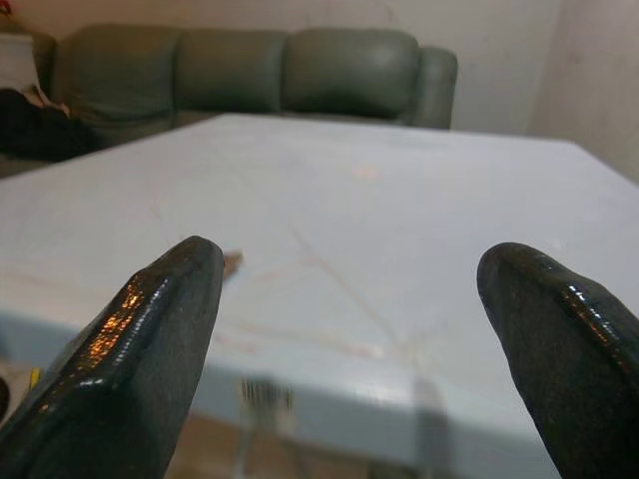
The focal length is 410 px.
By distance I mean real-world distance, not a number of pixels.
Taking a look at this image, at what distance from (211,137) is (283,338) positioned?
593 millimetres

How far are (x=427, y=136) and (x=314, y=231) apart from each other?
0.526m

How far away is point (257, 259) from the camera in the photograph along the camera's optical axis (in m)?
0.306

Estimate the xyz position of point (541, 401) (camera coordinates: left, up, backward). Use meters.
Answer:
(-0.042, -0.032, -0.076)

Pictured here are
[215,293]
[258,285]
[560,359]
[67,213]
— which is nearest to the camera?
[560,359]

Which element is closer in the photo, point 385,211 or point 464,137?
point 385,211

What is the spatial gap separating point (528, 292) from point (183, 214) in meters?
0.349

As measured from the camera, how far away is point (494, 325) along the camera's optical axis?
96mm

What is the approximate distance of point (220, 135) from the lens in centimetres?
75.4

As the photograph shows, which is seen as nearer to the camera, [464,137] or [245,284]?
[245,284]

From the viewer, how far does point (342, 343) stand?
22.4cm

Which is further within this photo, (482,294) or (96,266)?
(96,266)

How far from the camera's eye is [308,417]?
0.202 meters

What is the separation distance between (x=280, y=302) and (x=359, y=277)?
0.064 metres

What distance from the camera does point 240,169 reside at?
1.771 feet

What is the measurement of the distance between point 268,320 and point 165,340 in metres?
0.176

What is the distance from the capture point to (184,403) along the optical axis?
76 mm

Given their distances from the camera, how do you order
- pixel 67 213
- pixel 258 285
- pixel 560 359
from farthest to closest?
pixel 67 213 → pixel 258 285 → pixel 560 359

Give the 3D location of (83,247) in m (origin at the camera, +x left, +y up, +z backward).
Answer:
(0.180, -0.011, -0.312)

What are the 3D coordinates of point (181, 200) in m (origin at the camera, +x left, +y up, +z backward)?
(0.142, 0.034, -0.420)

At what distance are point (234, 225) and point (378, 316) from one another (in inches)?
6.86

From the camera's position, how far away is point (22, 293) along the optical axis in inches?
9.98

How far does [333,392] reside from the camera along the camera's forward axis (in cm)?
19.3
